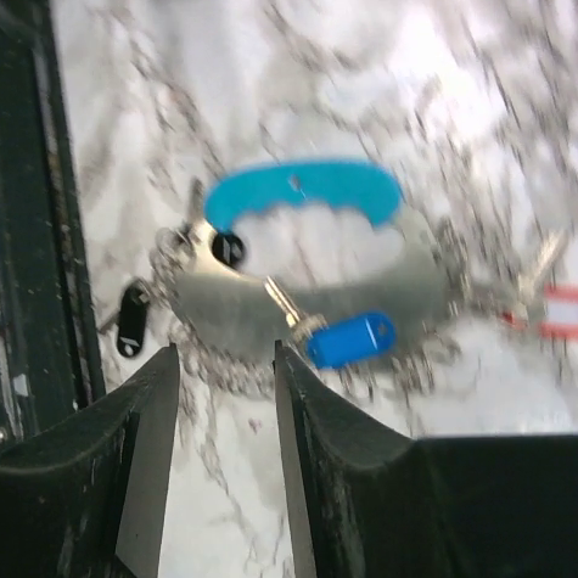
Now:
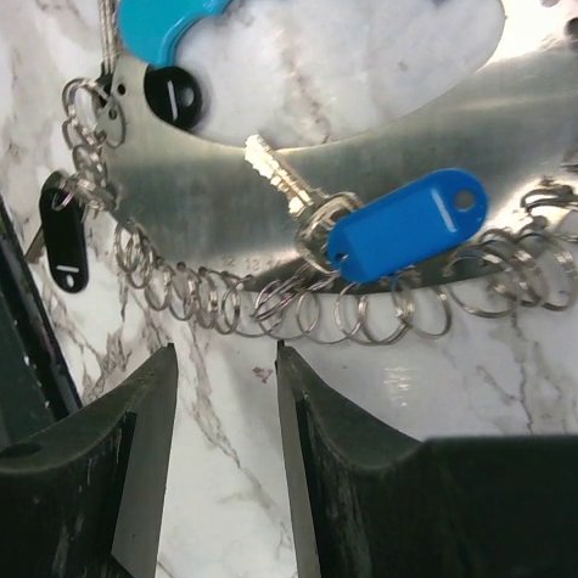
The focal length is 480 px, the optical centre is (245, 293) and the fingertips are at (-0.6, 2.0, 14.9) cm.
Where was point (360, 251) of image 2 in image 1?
[325, 349]
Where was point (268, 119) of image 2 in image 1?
[280, 270]
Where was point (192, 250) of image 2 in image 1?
[223, 338]
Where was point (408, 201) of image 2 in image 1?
[353, 325]
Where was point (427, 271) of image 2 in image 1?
[360, 366]
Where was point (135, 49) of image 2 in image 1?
[209, 218]
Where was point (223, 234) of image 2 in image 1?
[244, 331]
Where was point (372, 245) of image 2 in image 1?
[332, 347]
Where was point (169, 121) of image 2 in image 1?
[222, 261]
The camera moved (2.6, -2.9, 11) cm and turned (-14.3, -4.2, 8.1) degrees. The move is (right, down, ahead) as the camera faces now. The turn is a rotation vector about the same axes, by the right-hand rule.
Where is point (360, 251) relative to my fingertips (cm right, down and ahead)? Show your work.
In image 1: (325, 349)
Lens distortion: small
Corrected for the turn = (325, 349) rotated by (14.3, 4.2, -8.1) degrees = (361, 214)
Parallax in y = 214 - 251 = -37 px
Pixels from centre = 214 - 293 = -79 px
Depth = (focal length * move down - pixels from centre * move ahead) / parallax = (480 * (-2.9) - (-79) * 11) / (-37) = (-1392 - (-869)) / (-37) = -523 / (-37) = 14.1 cm
Right of the camera = (x - centre x) * depth / focal length = (360 - 245) * 14.1 / 480 = 3.4 cm
Down from the camera = (y - centre y) * depth / focal length = (251 - 293) * 14.1 / 480 = -1.2 cm
From the fingertips = (right, down, depth) - fingertips = (3.4, -1.2, 14.1) - (-0.6, 2.0, 14.9) = (4.0, -3.2, -0.8) cm
Between the fingers? no
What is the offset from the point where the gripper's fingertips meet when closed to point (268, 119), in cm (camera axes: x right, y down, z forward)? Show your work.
In image 1: (280, 270)
Lens distortion: small
Corrected for the turn = (280, 270) rotated by (14.3, 4.2, -8.1) degrees = (306, 138)
Parallax in x = 306 - 268 = 38 px
Pixels from centre = 306 - 245 = 61 px
Depth = (focal length * move right - pixels from centre * move ahead) / parallax = (480 * 2.6 - 61 * 11) / 38 = (1248 - 671) / 38 = 577 / 38 = 15.2 cm
Right of the camera = (x - centre x) * depth / focal length = (268 - 245) * 15.2 / 480 = 0.7 cm
Down from the camera = (y - centre y) * depth / focal length = (119 - 293) * 15.2 / 480 = -5.5 cm
From the fingertips = (right, down, depth) - fingertips = (0.7, -5.5, 15.2) - (-0.6, 2.0, 14.9) = (1.3, -7.5, 0.3) cm
Between the fingers? no
